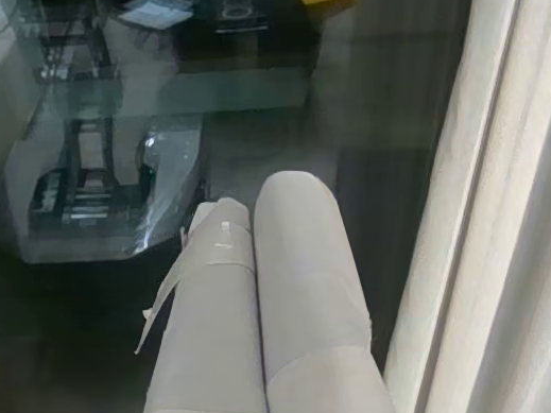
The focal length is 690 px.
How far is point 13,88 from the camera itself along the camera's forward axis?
719 mm

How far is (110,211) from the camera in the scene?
0.825 m

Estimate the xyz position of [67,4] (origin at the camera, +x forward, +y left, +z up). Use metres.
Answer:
(0.675, 0.207, 0.199)

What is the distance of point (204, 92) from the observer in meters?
0.746

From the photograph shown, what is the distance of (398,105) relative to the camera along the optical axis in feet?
2.498

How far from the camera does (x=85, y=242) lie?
847 millimetres

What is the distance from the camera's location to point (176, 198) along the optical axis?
2.692 feet

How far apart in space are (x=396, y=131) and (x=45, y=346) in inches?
22.47

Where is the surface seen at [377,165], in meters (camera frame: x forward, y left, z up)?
(0.805, -0.114, 0.046)

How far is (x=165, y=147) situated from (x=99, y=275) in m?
0.217

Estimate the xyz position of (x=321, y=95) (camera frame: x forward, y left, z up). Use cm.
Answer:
(75.6, -4.7, 11.8)

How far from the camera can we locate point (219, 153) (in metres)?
0.790

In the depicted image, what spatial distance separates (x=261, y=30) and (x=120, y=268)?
36.1cm

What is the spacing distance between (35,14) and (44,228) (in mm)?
272

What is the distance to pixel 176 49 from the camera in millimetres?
714

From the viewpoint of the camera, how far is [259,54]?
2.378ft
